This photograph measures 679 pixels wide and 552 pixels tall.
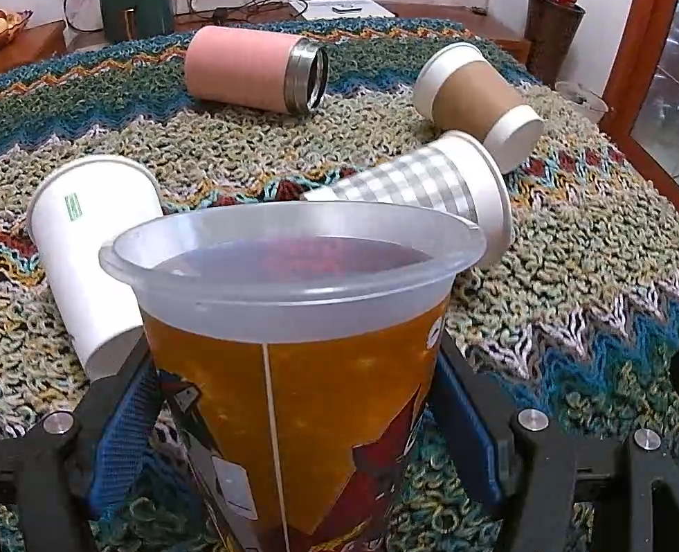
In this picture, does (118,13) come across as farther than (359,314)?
Yes

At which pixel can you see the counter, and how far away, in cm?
(602, 262), 24.6 cm

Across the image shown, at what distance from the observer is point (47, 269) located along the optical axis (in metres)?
0.153

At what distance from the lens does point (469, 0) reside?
5.112ft

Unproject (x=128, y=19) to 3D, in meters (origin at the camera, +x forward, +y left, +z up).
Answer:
(0.970, 0.610, 0.746)

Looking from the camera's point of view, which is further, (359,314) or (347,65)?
(347,65)

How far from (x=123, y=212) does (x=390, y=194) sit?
0.372ft

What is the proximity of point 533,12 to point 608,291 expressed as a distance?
1667 mm

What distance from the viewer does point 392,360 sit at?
7.9 cm

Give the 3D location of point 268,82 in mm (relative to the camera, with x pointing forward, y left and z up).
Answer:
(284, 50, 140)

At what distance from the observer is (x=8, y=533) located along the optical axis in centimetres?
11.9

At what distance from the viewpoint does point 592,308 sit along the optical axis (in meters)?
0.224

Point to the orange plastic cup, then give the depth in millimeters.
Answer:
(291, 386), 74 millimeters

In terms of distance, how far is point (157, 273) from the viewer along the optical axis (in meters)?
0.071

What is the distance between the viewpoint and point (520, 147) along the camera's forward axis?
0.272m

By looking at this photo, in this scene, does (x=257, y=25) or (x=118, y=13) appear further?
(x=118, y=13)

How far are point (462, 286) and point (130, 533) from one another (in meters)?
0.200

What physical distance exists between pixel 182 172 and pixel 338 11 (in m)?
1.254

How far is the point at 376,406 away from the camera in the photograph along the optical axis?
3.19 inches
